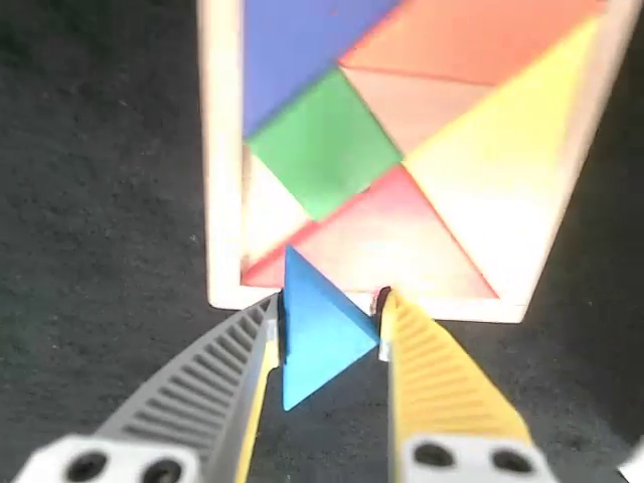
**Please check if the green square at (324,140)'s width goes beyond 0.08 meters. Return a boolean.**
false

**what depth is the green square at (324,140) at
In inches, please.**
5.7

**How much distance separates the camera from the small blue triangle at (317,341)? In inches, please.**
4.9

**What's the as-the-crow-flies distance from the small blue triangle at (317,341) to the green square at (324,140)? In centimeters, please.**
6.3

